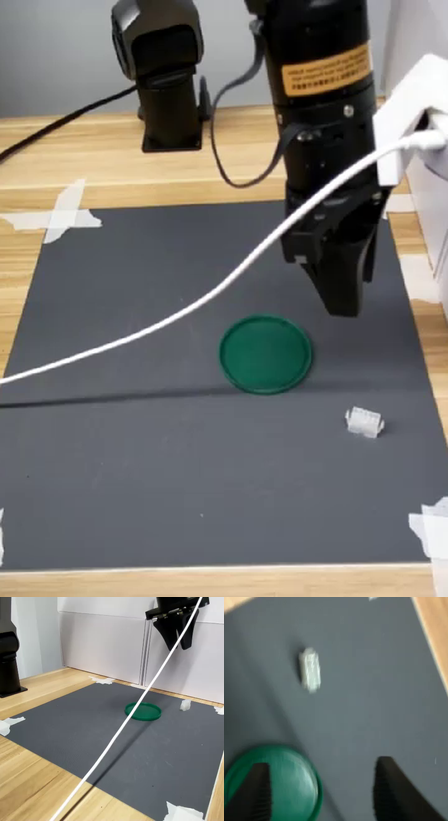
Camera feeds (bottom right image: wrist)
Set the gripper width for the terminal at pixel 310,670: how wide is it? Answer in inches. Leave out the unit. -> 0.6
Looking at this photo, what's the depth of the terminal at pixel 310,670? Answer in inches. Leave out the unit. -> 9.9
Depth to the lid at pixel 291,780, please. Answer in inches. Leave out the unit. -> 10.6
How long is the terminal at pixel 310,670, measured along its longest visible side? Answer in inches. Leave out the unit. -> 1.5
